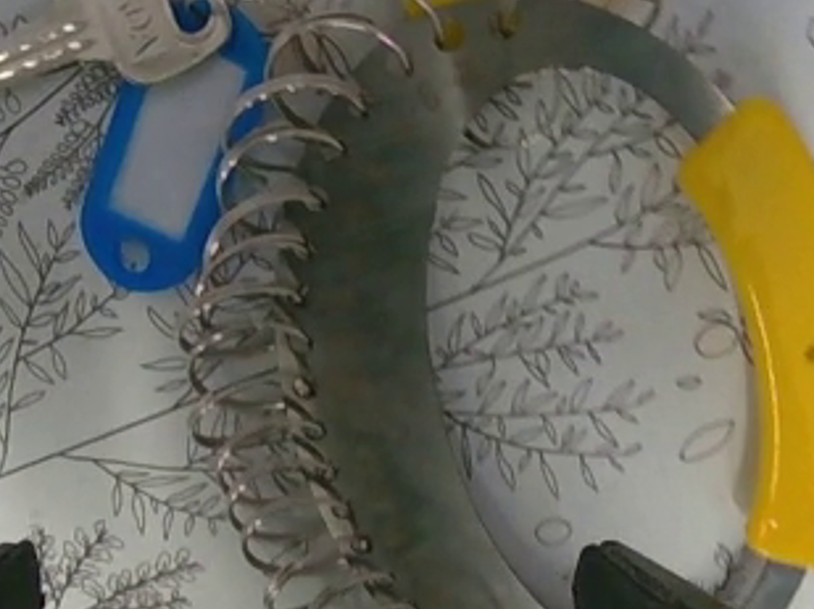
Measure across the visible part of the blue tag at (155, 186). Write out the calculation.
Actual size ≈ 4.0 cm
Opposite edges: (116, 286), (206, 61)
Size in the image = √((206 − 116)² + (286 − 61)²) = 242 px
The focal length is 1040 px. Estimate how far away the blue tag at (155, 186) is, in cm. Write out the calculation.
Depth = focal length × actual size / size in the image = 1040 × 4.0 / 242 = 17.2 cm
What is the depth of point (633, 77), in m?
0.153
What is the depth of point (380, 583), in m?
0.193
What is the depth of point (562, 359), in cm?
18.0
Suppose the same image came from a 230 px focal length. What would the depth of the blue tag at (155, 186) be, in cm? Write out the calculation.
Depth = focal length × actual size / size in the image = 230 × 4.0 / 242 = 3.8 cm
